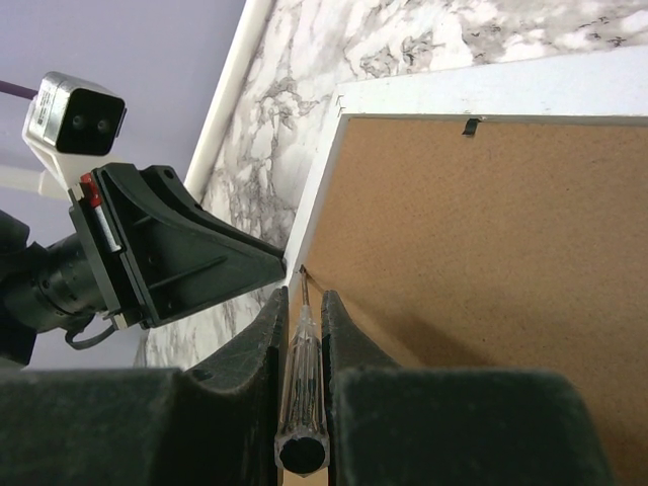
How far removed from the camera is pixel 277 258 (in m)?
0.229

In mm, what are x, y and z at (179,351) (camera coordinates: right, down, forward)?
(-191, 137, 512)

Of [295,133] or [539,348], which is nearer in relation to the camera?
[539,348]

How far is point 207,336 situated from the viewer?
0.422 m

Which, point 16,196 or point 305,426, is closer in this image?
point 305,426

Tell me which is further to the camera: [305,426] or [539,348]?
[539,348]

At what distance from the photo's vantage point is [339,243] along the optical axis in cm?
19.8

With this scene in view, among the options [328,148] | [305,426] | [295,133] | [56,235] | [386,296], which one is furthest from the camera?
[56,235]

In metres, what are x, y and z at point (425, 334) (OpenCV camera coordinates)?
(0.035, 0.031, 0.140)

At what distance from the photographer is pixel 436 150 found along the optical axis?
0.151 meters

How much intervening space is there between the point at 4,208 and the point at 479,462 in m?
0.754

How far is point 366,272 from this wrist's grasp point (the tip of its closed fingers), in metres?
0.036

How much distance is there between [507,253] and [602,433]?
51 mm

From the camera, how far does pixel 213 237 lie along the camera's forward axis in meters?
0.229

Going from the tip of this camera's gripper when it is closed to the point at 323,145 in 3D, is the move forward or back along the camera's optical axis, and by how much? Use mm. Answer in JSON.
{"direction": "forward", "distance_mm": 73}

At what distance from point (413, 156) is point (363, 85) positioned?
2.28 inches

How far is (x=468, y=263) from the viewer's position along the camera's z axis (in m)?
0.130

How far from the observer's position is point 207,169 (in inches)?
20.82

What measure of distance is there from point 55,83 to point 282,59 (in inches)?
8.34

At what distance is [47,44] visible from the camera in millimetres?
527

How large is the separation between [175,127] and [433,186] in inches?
23.09

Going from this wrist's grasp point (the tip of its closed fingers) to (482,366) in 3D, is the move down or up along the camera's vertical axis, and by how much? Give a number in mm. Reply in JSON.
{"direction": "down", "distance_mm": 18}

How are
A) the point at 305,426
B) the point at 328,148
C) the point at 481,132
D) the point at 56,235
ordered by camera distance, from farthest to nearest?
the point at 56,235 → the point at 328,148 → the point at 481,132 → the point at 305,426

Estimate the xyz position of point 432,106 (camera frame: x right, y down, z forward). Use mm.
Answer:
(41, -54, 152)

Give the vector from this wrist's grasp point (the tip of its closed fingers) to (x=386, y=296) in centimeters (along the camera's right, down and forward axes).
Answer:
(3.0, 0.1, 1.3)

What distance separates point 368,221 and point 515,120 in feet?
0.249

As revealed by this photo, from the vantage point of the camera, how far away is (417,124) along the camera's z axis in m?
0.163
